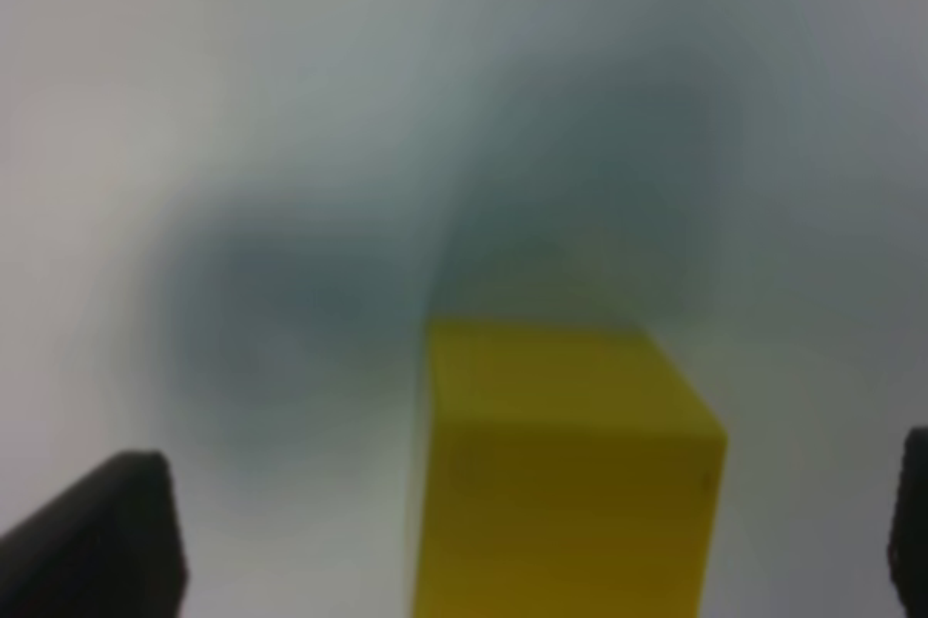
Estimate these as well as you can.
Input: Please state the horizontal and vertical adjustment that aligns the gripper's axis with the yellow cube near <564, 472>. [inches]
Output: Right: 0.2 inches and up: 0.1 inches
